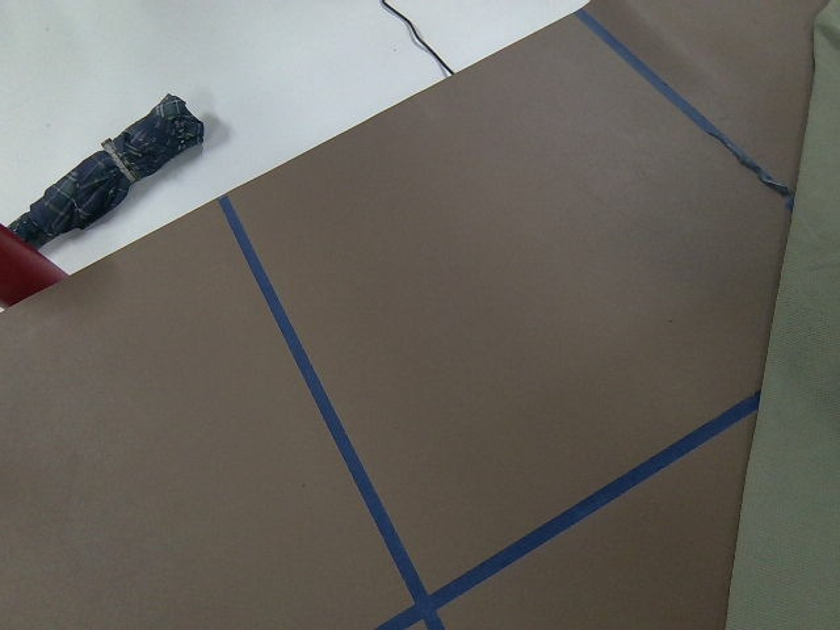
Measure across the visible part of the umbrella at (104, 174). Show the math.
Physical size ≈ 5.7 cm
Opposite edges: (91, 156), (122, 198)
Size in the image = √((122 - 91)² + (198 - 156)²) = 52 px
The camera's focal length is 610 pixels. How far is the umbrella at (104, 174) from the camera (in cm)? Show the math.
Distance = focal length × physical size / size in the image = 610 × 5.7 / 52 = 66.9 cm
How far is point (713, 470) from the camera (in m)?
0.41
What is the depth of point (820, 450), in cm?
40.4
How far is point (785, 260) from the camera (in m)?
0.47
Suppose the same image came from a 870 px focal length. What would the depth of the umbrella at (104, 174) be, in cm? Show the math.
Distance = focal length × physical size / size in the image = 870 × 5.7 / 52 = 95.4 cm
